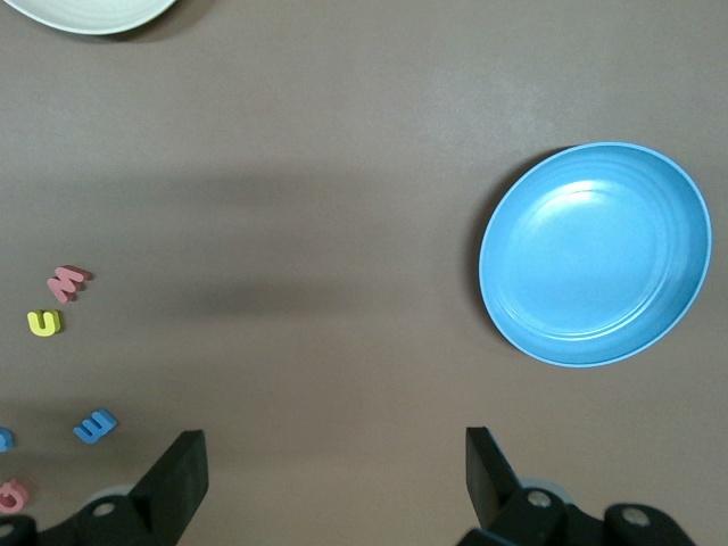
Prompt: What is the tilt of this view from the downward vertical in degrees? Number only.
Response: 15

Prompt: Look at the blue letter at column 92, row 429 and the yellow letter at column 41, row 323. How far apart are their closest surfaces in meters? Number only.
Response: 0.09

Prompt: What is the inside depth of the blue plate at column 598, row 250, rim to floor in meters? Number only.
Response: 0.02

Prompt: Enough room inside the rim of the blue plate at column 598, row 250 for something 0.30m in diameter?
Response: Nope

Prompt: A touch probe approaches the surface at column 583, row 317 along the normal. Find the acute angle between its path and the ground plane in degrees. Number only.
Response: 84

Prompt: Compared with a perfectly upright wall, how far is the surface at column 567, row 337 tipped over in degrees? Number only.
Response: 64

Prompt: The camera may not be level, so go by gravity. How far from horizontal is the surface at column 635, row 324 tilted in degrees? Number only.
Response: 32

